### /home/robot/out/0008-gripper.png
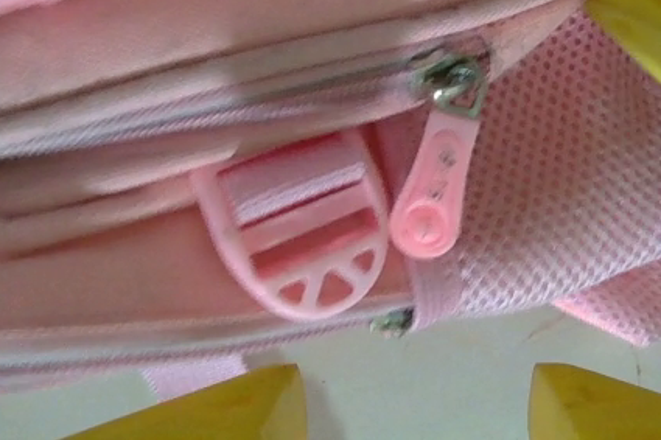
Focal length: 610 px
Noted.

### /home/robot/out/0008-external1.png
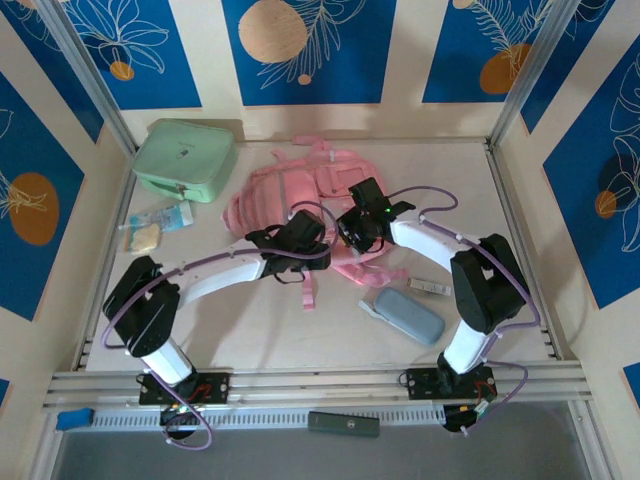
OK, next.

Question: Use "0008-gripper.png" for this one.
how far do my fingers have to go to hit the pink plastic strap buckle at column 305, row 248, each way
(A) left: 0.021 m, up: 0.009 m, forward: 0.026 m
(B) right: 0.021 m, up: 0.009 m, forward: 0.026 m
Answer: A

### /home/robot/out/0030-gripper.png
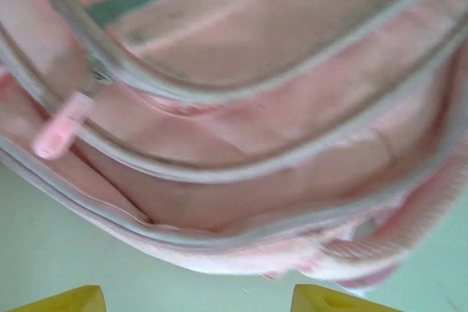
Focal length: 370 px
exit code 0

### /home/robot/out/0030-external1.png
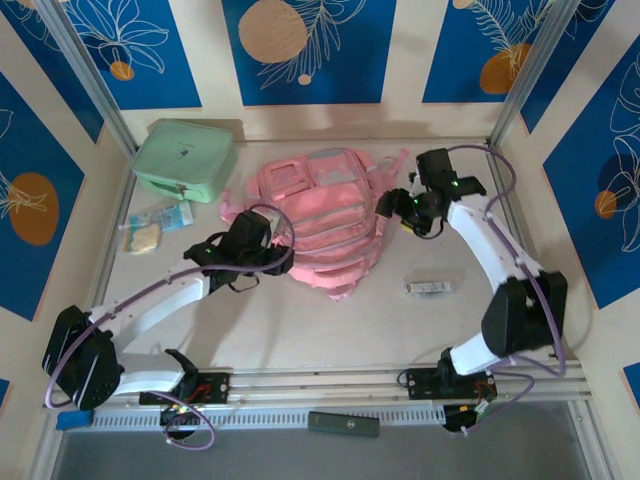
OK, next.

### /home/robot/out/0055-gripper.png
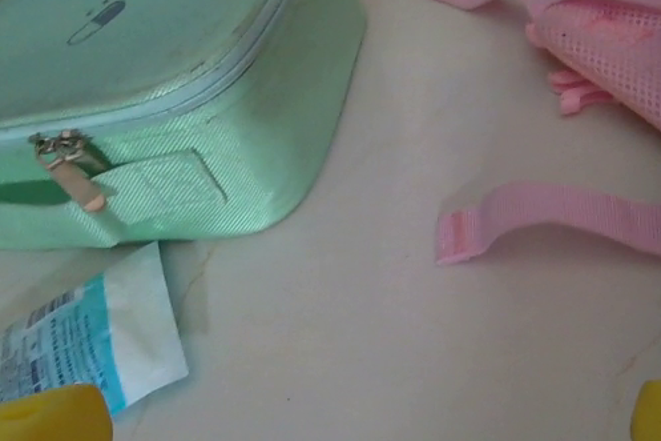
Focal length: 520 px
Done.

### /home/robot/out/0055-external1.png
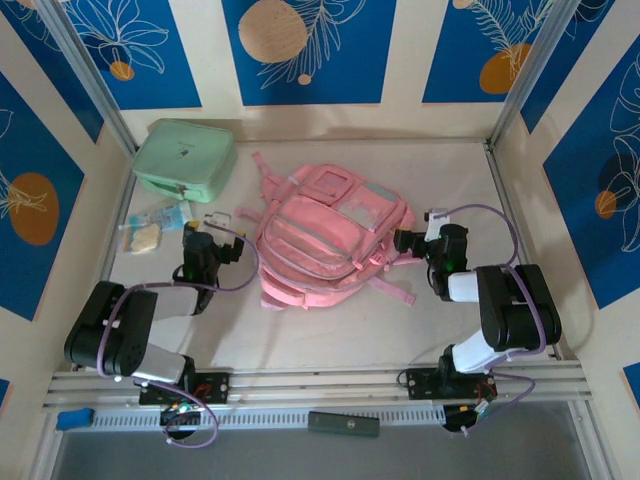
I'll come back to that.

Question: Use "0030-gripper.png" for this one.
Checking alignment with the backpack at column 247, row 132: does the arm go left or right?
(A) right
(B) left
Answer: A

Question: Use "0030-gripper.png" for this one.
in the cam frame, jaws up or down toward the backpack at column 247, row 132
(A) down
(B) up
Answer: B

